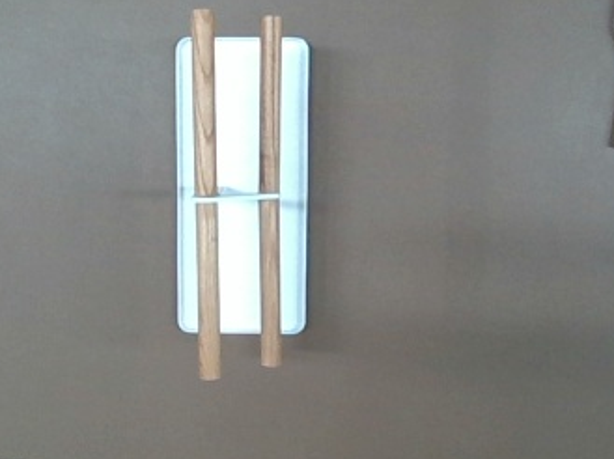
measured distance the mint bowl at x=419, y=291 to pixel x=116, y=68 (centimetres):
mint bowl not visible
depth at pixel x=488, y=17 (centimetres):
59
